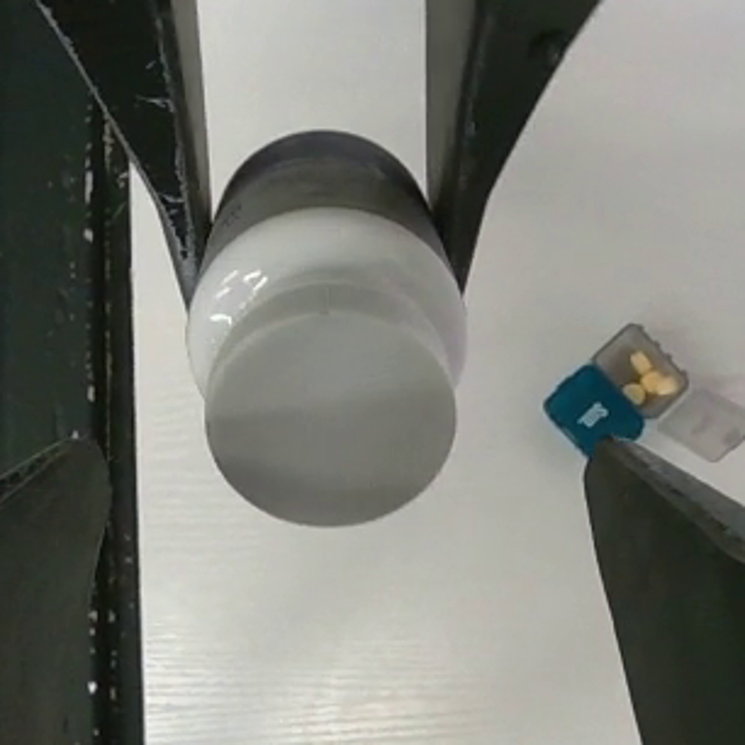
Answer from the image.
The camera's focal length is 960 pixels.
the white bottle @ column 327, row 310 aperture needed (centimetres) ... 4.8
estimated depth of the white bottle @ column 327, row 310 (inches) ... 5.6
